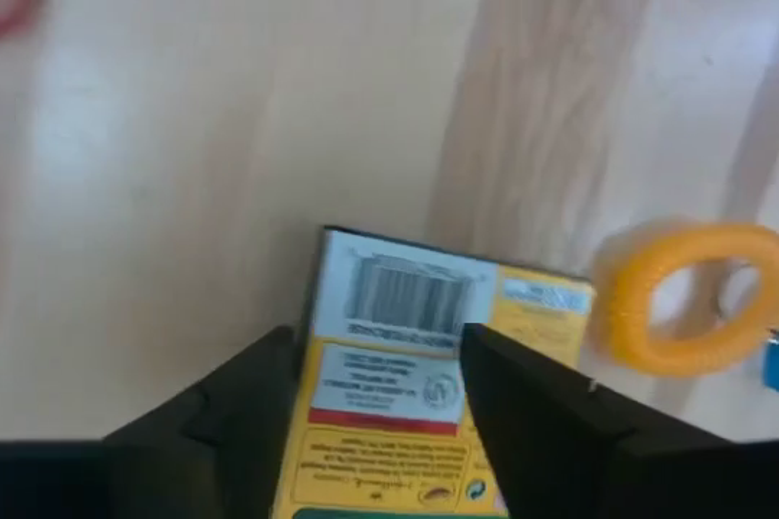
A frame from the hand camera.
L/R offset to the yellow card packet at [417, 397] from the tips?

right: 0.3 in

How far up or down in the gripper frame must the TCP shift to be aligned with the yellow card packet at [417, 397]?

down: 0.4 in

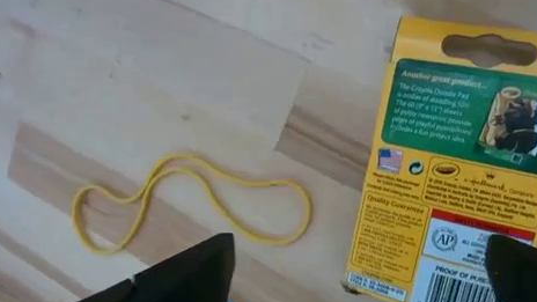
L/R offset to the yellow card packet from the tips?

right: 1.7 in

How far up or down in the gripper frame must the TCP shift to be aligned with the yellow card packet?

up: 0.5 in

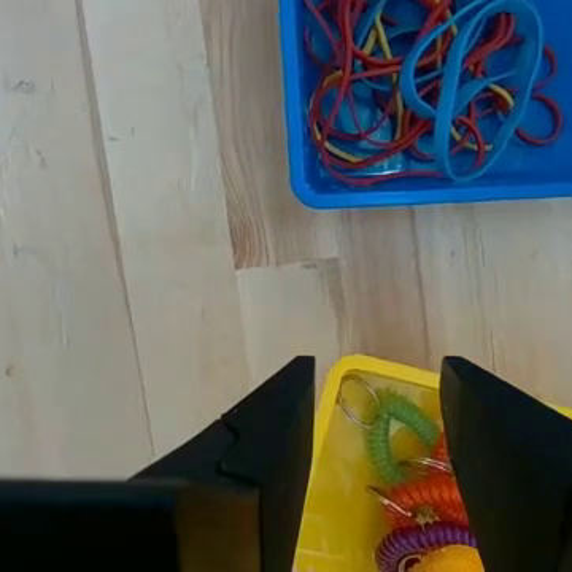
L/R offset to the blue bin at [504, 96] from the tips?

right: 2.4 in

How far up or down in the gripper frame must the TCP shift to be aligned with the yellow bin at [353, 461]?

down: 3.7 in

